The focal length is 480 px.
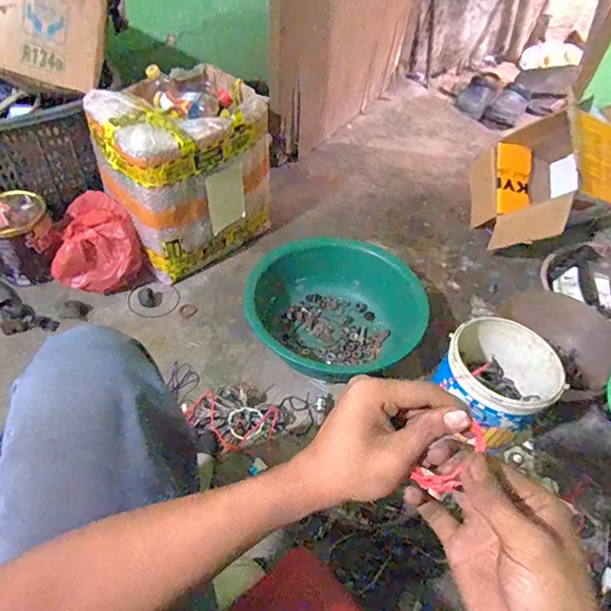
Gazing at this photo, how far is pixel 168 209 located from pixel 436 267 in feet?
2.093

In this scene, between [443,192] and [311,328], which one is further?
[443,192]

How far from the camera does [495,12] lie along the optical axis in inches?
75.36

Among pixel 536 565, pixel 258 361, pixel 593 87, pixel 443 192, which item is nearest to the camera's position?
pixel 536 565

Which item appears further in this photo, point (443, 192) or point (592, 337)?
point (443, 192)

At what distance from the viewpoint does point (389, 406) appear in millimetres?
331

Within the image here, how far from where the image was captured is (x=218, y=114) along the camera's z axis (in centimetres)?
98.1

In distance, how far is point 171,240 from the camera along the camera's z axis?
103.0 cm

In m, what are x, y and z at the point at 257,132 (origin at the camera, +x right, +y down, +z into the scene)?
(-0.101, -0.360, 1.026)

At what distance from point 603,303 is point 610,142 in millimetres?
379

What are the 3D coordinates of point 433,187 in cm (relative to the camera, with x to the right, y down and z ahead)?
(36.6, -33.5, 141.4)

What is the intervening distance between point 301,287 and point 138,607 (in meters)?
0.819

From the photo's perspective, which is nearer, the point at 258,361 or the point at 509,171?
the point at 258,361

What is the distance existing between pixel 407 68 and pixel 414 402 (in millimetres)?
1819

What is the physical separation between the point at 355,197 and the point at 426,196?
0.198 metres

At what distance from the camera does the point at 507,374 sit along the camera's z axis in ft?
2.941

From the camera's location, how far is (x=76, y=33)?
931 millimetres

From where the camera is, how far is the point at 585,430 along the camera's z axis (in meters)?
0.916

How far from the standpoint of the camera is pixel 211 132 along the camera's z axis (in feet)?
3.074

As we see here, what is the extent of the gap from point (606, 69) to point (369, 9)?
0.648 m

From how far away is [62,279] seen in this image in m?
1.051

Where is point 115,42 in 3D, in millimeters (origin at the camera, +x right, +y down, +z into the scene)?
(-386, -531, 995)

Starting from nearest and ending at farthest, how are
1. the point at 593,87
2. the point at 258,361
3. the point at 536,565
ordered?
the point at 536,565, the point at 258,361, the point at 593,87
